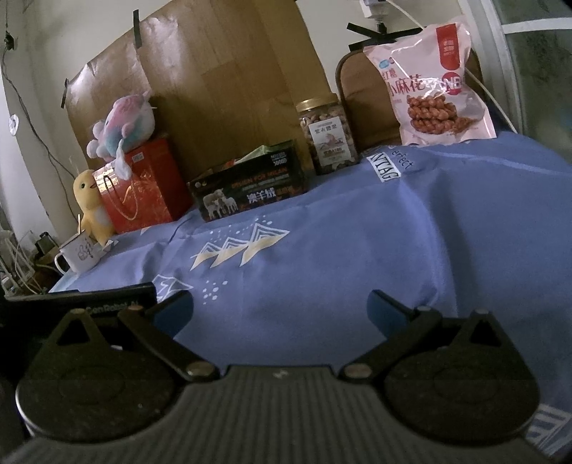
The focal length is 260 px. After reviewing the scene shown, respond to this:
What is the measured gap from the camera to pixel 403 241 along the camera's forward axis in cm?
22.5

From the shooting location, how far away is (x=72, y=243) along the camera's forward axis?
46.0cm

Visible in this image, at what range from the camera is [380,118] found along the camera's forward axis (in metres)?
0.508

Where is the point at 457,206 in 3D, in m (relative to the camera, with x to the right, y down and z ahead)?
(0.181, -0.024, 0.227)

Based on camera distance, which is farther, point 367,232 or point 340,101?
point 340,101

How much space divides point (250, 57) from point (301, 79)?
0.401 ft

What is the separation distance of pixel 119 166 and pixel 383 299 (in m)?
0.568

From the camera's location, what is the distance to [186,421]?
0.039m

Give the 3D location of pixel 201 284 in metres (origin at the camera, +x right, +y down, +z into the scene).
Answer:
(-0.087, 0.061, 0.286)

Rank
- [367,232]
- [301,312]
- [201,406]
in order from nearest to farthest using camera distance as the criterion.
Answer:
[201,406], [301,312], [367,232]

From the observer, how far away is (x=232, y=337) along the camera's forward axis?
0.664ft

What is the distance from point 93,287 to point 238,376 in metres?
0.481

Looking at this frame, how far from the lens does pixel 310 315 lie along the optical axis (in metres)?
0.196

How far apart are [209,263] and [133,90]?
1.778 ft

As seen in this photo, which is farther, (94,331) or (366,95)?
(366,95)

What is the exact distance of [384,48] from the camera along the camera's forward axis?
0.396 metres

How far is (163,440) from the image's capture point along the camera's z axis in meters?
0.033
